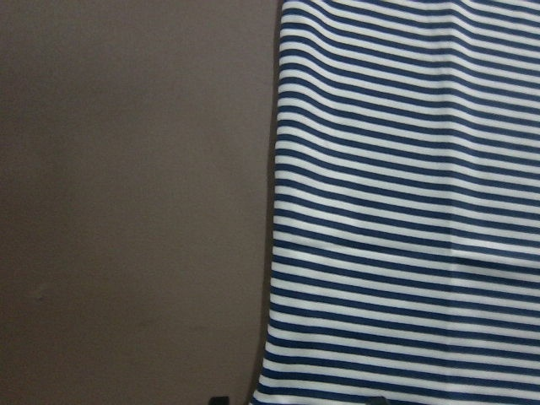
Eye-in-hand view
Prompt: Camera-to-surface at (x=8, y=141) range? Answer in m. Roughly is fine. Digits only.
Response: 0.16

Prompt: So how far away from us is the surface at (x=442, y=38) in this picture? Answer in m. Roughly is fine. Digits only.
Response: 0.19

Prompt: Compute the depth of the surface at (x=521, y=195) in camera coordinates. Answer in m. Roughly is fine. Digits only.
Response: 0.18

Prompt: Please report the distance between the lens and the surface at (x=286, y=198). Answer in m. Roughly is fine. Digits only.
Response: 0.17

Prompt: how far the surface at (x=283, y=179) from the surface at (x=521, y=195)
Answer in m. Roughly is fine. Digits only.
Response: 0.11

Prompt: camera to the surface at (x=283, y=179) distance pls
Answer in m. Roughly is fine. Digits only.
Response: 0.17

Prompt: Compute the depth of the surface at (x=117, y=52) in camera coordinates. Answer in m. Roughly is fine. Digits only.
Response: 0.17

